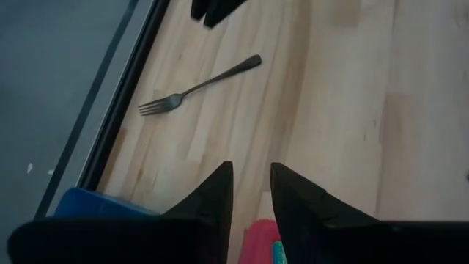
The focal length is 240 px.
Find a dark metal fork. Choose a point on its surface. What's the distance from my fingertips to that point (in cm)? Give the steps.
Where the fingertips would meet: at (258, 175), depth ≈ 11.0 cm
Dark metal fork: at (166, 103), depth ≈ 38.2 cm
Forward = object depth - fingertip depth = 38.2 - 11.0 = 27.2 cm
Right of the fingertips ≈ -12.2 cm
Down from the fingertips ≈ -6.8 cm
Distance = sqrt(forward^2 + right^2 + down^2) = sqrt(27.2^2 + (-12.2)^2 + (-6.8)^2) = 30.6 cm
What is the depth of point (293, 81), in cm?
35.1
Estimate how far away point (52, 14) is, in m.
1.89
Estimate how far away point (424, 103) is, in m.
0.30
